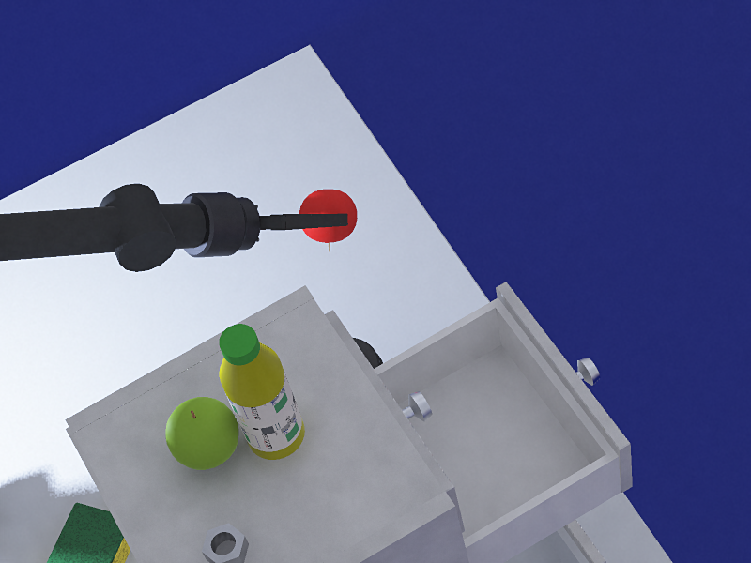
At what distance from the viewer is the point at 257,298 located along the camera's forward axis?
2252mm

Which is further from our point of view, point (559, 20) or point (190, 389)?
point (559, 20)

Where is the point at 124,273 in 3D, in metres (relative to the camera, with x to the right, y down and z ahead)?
(-0.329, -0.010, 2.303)

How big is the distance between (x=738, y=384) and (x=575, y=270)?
38.3cm

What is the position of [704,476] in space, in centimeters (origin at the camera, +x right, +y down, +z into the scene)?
(57.3, 33.9, 306.2)

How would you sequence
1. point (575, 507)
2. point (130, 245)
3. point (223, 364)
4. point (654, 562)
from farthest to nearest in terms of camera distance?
1. point (654, 562)
2. point (130, 245)
3. point (575, 507)
4. point (223, 364)

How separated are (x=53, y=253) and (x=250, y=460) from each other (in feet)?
1.337

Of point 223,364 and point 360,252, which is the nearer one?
point 223,364

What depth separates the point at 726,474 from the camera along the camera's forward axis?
3.058 m

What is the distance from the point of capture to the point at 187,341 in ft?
7.325

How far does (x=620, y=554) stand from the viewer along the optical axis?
1995mm

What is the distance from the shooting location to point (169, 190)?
2.367m

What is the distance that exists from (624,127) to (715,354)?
21.51 inches

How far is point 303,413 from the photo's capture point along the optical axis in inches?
59.12

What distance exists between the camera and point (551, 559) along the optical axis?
6.117ft

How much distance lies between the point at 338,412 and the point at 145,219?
0.399 m

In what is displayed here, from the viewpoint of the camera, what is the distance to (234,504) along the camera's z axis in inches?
57.65
